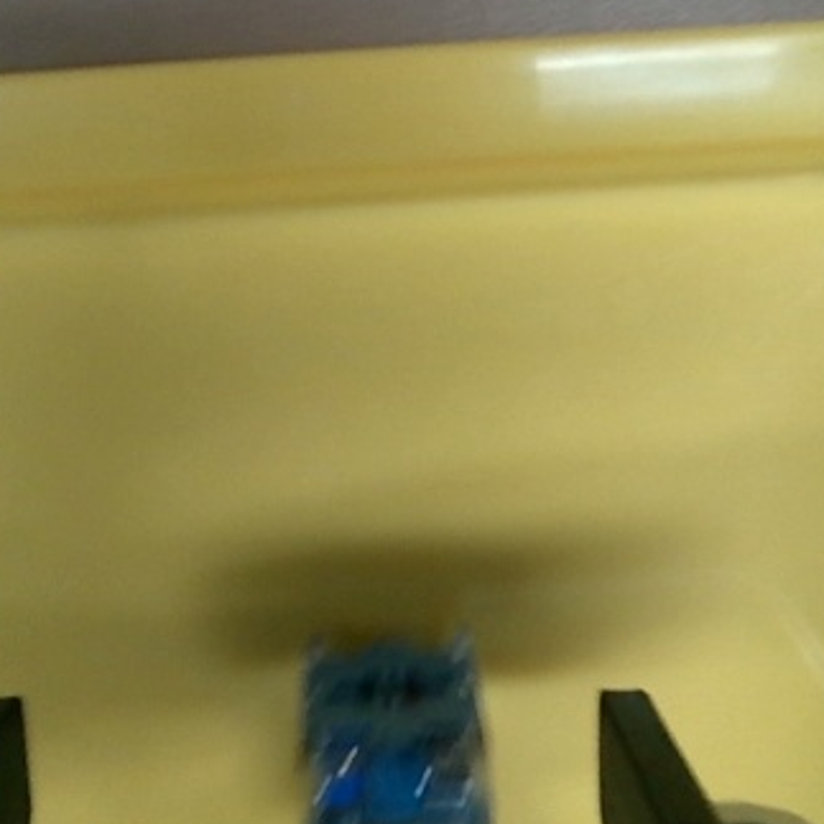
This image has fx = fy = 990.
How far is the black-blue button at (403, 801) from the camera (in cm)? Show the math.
Physical span ~ 2.9 cm
Opposite edges: (309, 809), (490, 795)
Span in the image = sqrt((490 - 309)**2 + (809 - 795)**2) = 182 px
Distance from the camera = focal length * physical span / span in the image = 990 * 2.9 / 182 = 15.8 cm
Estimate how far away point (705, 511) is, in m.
0.174
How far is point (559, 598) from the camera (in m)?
0.179
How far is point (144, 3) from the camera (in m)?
0.142
